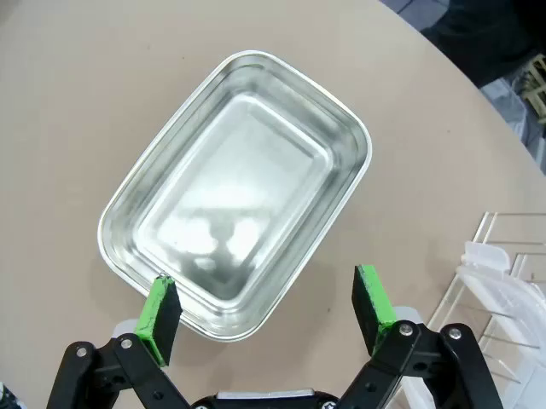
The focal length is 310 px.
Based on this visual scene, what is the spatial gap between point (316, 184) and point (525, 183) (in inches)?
12.53

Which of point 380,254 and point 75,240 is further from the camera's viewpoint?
point 380,254

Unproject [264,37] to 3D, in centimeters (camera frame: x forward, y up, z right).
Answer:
(27.8, 17.3, -1.3)

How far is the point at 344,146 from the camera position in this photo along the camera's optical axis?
0.26m

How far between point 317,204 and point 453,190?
0.16 meters

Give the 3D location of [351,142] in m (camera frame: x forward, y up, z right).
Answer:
(0.245, 0.055, 0.062)

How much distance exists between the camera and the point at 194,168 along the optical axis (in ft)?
0.83

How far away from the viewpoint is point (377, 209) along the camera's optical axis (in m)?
0.28

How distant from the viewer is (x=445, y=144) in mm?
305

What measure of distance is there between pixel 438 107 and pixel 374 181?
13.3 cm

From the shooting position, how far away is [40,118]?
22.9 centimetres

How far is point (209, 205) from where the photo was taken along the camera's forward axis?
251 mm

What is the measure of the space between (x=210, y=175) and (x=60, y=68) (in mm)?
203

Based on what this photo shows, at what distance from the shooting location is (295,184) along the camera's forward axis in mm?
267

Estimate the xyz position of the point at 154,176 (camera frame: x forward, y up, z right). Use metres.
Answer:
(0.232, 0.026, -0.096)

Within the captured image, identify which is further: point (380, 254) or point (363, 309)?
point (380, 254)

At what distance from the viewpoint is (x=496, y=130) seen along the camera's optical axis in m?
0.33

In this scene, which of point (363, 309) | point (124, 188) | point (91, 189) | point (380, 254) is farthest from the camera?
point (380, 254)

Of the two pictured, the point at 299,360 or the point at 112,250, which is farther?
the point at 299,360

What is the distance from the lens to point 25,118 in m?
0.23

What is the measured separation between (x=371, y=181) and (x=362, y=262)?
7.6cm

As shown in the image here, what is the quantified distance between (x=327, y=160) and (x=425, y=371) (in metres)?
0.21

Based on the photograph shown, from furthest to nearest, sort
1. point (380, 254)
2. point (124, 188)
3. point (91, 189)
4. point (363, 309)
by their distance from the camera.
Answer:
point (380, 254)
point (91, 189)
point (124, 188)
point (363, 309)
